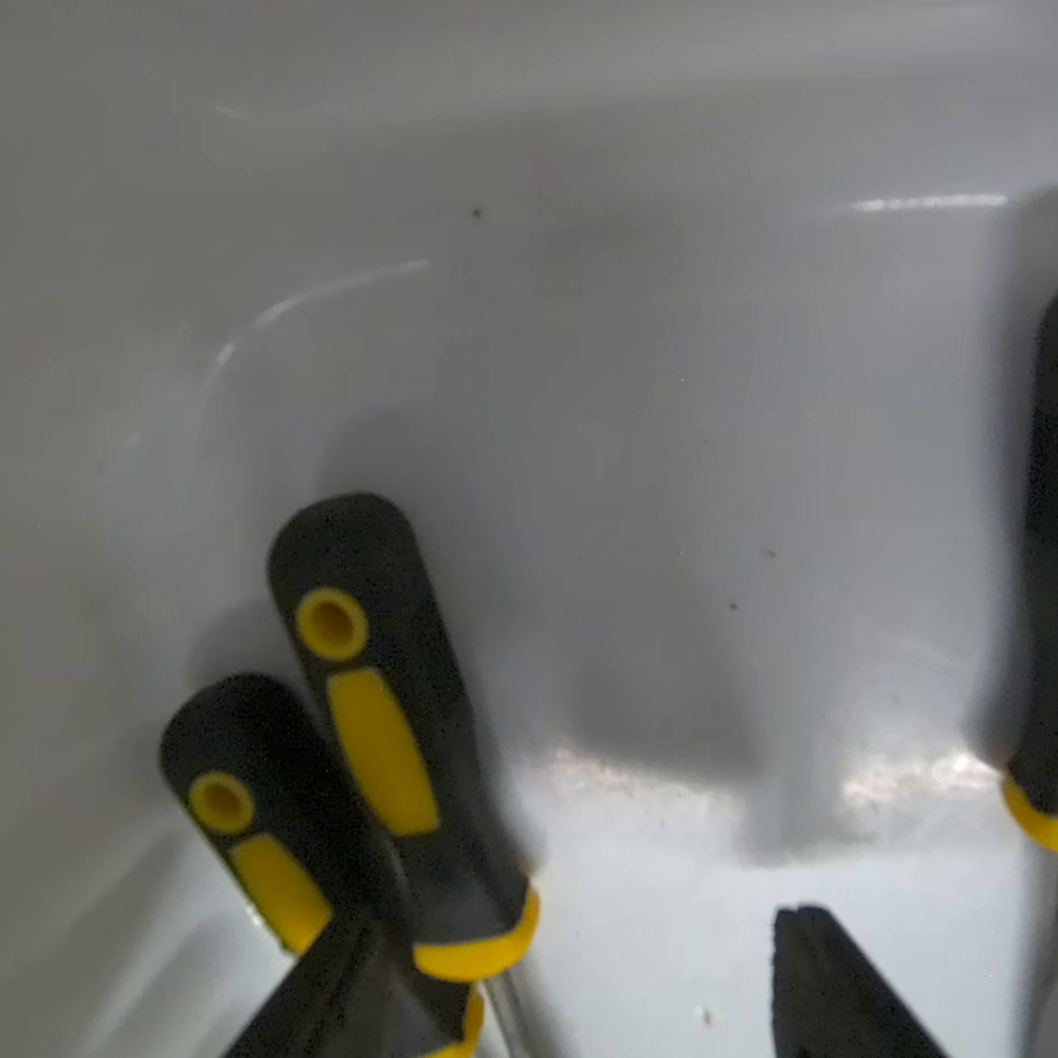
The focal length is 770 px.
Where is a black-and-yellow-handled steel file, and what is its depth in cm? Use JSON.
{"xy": [350, 587], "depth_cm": 7.8}
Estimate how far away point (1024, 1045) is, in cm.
10.2
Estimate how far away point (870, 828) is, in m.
0.098
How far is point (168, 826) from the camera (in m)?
0.099
